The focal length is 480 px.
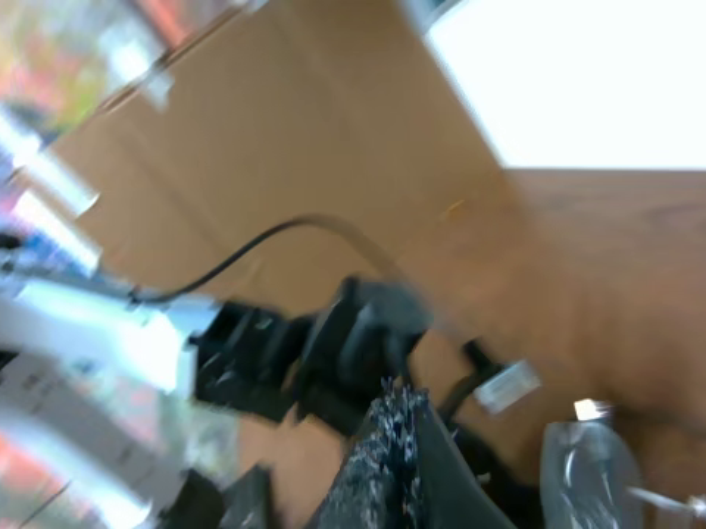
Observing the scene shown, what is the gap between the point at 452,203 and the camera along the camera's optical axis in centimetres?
109.4

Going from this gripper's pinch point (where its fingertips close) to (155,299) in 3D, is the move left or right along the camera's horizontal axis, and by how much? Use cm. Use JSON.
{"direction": "left", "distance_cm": 15.7}

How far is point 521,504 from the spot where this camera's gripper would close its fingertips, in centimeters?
31.6

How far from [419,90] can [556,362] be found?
2.301 feet

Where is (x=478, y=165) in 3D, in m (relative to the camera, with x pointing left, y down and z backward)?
(-0.292, -0.230, -1.087)

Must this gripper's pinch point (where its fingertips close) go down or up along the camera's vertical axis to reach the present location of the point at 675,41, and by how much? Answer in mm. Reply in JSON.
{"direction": "up", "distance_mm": 300}

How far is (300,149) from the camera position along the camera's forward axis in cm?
98.9

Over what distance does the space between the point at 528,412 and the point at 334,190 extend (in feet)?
2.169

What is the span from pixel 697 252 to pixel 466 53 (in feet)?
2.010

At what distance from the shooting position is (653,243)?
1.844ft

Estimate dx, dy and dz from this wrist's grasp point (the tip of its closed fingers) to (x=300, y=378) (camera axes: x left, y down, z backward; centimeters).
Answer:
(4.3, 4.8, -25.4)

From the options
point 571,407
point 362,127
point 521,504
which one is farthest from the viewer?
point 362,127

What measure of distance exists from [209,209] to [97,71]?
0.309 metres

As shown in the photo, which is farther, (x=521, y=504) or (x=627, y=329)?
(x=627, y=329)

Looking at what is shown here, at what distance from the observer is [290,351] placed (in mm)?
359

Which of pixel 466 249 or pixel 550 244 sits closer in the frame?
pixel 550 244

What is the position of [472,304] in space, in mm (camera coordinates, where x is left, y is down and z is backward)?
(-184, 62, -720)

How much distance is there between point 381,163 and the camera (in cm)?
103.7

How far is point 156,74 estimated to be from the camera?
900 mm

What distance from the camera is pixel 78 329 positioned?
13.55 inches

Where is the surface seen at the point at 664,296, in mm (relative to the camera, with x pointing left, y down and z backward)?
(-332, 34, -487)

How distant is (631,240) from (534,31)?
14.62 inches

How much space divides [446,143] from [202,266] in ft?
1.933

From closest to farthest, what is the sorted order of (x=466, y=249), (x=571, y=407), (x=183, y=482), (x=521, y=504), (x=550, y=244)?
(x=521, y=504) → (x=571, y=407) → (x=183, y=482) → (x=550, y=244) → (x=466, y=249)

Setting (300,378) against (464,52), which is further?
(464,52)

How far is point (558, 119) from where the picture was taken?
821 mm

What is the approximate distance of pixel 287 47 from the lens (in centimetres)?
93.9
